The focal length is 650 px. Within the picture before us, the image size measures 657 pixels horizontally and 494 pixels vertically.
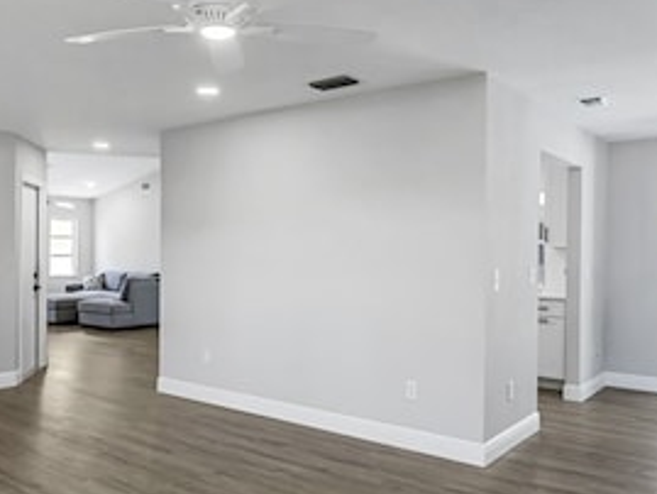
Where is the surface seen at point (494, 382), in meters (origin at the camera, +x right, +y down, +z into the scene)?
(1.11, 0.94, 4.64)

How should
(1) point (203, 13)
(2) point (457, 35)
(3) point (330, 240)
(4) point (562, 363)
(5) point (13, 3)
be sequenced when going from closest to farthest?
(1) point (203, 13) < (5) point (13, 3) < (2) point (457, 35) < (3) point (330, 240) < (4) point (562, 363)

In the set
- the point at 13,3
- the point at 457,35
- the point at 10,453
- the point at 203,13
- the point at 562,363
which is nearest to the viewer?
the point at 203,13

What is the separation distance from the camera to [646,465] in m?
4.64

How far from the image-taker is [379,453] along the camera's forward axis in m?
4.67

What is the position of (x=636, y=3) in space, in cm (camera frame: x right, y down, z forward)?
(141, -113, 323)

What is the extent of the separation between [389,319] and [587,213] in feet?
9.36

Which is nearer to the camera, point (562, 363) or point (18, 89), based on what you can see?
point (18, 89)

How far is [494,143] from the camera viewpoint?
4.60 meters

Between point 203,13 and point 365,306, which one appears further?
point 365,306

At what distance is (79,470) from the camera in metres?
4.06

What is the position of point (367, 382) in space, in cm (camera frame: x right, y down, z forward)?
(26, 103, 500)

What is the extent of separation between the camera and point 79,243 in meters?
14.0

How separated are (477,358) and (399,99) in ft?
6.31

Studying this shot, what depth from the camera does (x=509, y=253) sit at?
16.1 feet

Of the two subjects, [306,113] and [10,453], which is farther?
[306,113]

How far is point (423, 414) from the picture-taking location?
4.74 metres

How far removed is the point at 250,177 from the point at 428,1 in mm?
2900

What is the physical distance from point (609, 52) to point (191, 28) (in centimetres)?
260

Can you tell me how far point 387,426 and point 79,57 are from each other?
3319 millimetres

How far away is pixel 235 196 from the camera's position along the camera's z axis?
5833 mm

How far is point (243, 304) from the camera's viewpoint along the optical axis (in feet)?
19.0

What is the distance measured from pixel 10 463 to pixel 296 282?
8.24 feet
